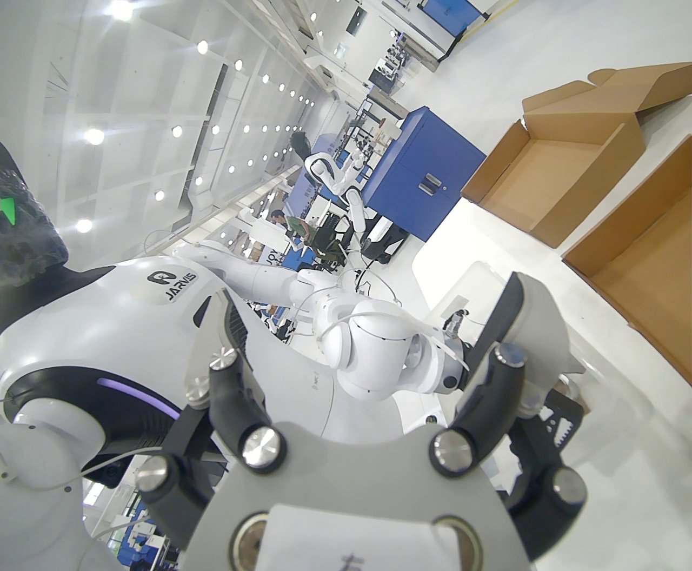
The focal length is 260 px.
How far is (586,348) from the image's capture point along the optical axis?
1.126 feet

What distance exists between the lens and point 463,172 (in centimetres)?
141.5

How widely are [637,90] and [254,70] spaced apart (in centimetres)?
550.5

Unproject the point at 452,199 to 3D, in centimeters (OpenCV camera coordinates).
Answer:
(54.6, -39.8, 145.4)

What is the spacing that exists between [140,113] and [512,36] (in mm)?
4493

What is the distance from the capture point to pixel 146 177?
343.9 centimetres

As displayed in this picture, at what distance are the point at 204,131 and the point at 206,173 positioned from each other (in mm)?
709

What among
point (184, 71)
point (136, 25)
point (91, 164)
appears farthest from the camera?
point (184, 71)

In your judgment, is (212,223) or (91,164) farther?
(212,223)

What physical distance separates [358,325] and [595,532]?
13.28 inches

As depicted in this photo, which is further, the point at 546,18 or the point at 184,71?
the point at 184,71

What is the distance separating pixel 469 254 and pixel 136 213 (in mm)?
4639

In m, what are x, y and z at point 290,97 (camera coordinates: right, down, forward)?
(-1.318, -3.490, 5.121)

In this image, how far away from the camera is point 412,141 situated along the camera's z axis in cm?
133.0

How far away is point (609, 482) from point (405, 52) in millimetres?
6166

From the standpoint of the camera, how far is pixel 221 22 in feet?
10.584

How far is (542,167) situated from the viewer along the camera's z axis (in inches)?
22.65

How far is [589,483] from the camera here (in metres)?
0.270

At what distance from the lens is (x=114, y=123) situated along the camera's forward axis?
263.8cm

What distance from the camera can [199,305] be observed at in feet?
1.191

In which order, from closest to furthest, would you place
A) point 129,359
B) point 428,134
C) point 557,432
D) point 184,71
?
point 557,432 → point 129,359 → point 428,134 → point 184,71

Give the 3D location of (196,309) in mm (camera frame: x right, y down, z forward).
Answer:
(-225, 55, 355)

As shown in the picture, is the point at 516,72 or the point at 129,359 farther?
the point at 516,72
